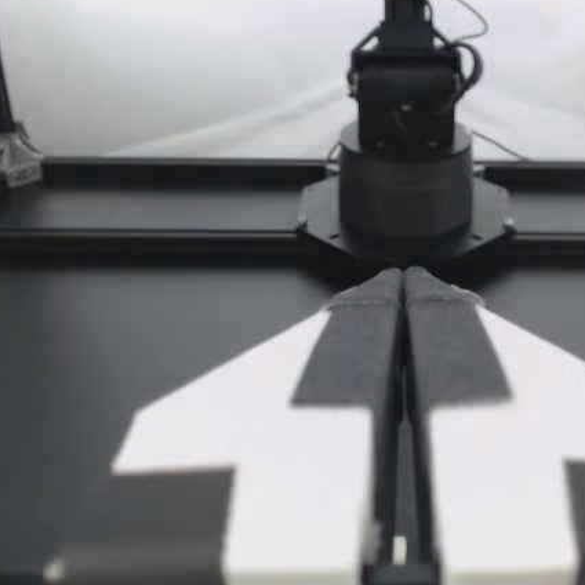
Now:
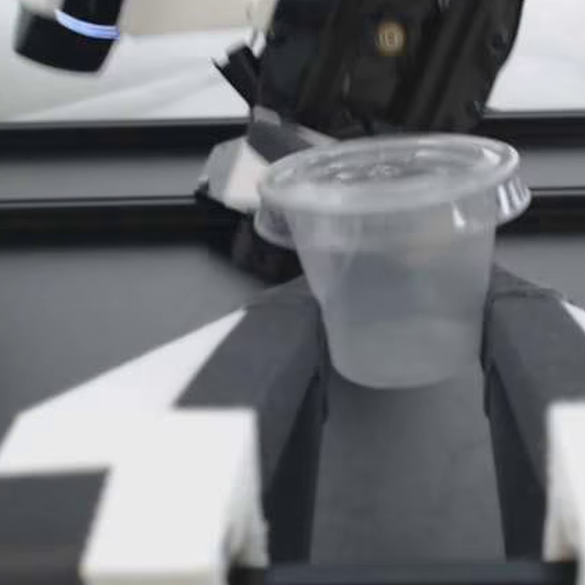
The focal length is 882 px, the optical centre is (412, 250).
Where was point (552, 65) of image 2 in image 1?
[567, 118]
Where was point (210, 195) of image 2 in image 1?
[308, 231]
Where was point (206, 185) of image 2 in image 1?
[305, 223]
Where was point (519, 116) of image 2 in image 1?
[545, 165]
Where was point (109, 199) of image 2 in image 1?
[228, 231]
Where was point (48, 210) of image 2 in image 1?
[182, 239]
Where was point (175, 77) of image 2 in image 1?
[252, 118]
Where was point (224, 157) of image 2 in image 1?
[313, 199]
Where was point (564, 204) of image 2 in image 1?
[578, 246]
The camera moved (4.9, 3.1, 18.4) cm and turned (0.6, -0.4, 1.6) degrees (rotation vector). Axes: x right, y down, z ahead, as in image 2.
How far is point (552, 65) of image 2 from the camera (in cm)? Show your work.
In image 1: (567, 118)
Lens distortion: small
With the camera's turn undone = (567, 118) rotated by (-0.6, 0.4, -1.6) degrees = (569, 123)
Parallax in y = 123 - 65 = 58 px
Pixels from centre = 123 - 250 = -127 px
Depth = (focal length * move down - pixels from centre * move ahead) / parallax = (882 * 3.1 - (-127) * 18.4) / 58 = (2734.2 - (-2336.8)) / 58 = 5071 / 58 = 87.4 cm
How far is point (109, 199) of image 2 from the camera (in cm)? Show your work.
In image 1: (228, 231)
Lens distortion: small
With the camera's turn undone = (228, 231) rotated by (-0.6, 0.4, -1.6) degrees = (234, 245)
Parallax in x = 234 - 109 = 125 px
Pixels from centre = 234 - 412 = -178 px
Depth = (focal length * move right - pixels from centre * move ahead) / parallax = (882 * 4.9 - (-178) * 18.4) / 125 = (4321.8 - (-3275.2)) / 125 = 7597 / 125 = 60.8 cm
